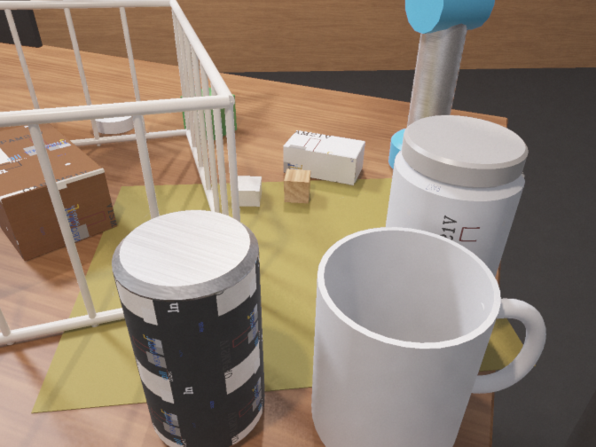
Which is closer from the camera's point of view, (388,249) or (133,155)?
(388,249)

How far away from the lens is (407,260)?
282 millimetres

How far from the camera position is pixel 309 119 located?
674mm

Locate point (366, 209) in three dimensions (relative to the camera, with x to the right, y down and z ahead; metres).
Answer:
(0.069, -0.014, 0.482)

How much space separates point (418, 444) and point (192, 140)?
0.425m

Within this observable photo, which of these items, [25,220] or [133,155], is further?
[133,155]

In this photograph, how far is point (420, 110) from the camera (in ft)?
1.656

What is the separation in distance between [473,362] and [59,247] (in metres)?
0.350

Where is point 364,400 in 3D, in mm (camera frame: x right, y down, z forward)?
(32, 84, 229)

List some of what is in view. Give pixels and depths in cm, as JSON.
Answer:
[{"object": "mug", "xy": [411, 307], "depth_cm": 30.0}, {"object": "box", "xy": [26, 192], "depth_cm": 38.6}, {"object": "block", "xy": [297, 186], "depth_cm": 48.0}]

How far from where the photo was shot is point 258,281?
236 mm

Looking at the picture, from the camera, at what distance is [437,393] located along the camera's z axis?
220 mm

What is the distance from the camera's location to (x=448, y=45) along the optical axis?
1.514 feet

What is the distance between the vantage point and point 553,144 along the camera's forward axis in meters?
2.428

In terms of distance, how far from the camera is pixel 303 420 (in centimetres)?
29.0

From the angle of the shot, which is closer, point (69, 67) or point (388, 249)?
point (388, 249)

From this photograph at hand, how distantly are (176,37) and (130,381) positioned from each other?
38.7 centimetres
